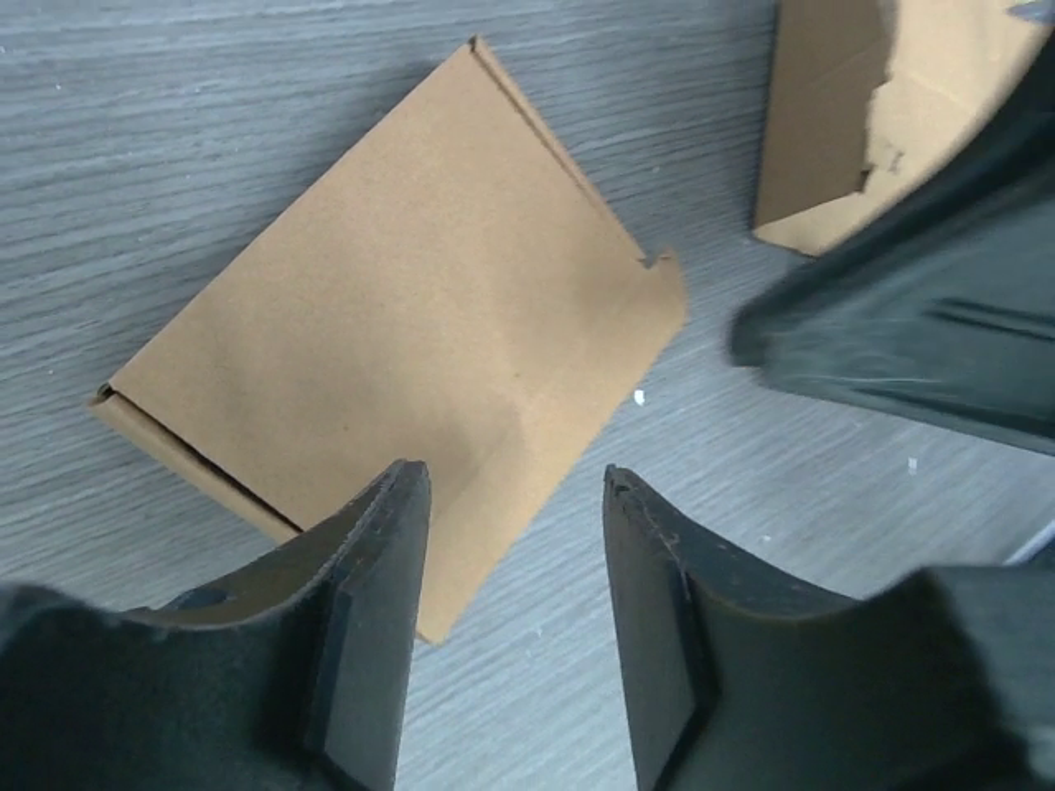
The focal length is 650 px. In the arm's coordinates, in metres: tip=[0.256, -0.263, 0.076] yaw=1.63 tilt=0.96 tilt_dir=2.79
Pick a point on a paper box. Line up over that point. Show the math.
Paper box: at (452, 308)
Spot straight below the gripper: (456, 463)
Offset right in the image ≈ -0.002 m
Offset up in the image ≈ 0.042 m
Image right, in the arm's axes = (cos(yaw), sin(yaw)) = (cos(1.63), sin(1.63)) = (-0.059, 0.998)
Image up, in the arm's axes = (-sin(yaw), cos(yaw)) = (-0.998, -0.059)
Move = offset right * image right + offset up * image up = -0.002 * (-0.059, 0.998) + 0.042 * (-0.998, -0.059) = (-0.042, -0.004) m
New position = tip + move = (0.256, -0.263) + (-0.042, -0.004) = (0.214, -0.267) m
Length of the move = sqrt((-0.042)^2 + (-0.004)^2) = 0.042 m
Lined up before moving (within 0.02 m)? 0.042 >= 0.02, so no
